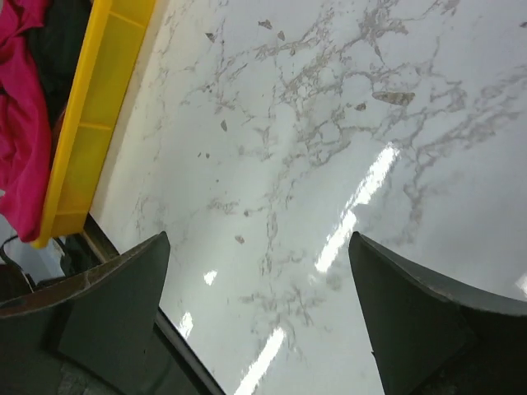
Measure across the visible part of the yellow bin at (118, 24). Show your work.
True size ≈ 5.9 cm
Edges: (65, 114), (113, 129)
Size in pixels = √((113 - 65)² + (129 - 114)²) = 50 px
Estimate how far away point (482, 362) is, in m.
0.061
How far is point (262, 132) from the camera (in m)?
0.270
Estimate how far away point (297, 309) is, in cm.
25.7
